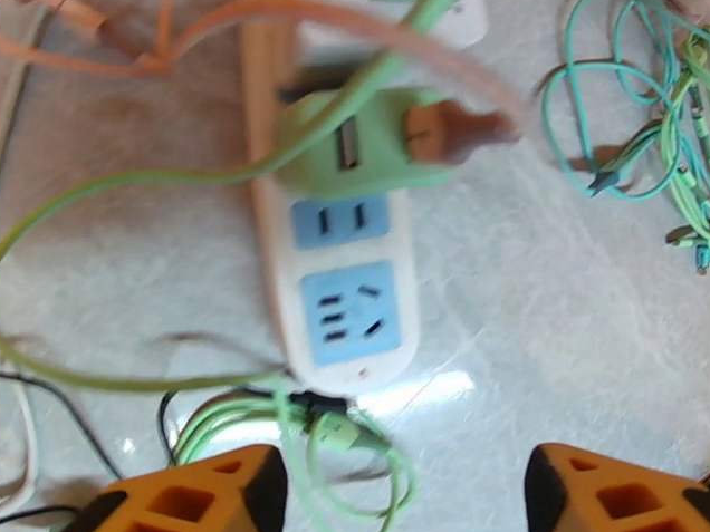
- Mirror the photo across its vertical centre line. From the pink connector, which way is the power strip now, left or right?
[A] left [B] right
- B
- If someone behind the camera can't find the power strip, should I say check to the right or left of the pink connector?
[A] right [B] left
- B
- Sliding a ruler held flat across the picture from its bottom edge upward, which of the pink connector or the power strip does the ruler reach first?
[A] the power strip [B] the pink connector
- A
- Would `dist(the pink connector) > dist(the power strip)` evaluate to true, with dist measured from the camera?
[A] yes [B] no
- B
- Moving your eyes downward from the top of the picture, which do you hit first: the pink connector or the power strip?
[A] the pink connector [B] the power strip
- A
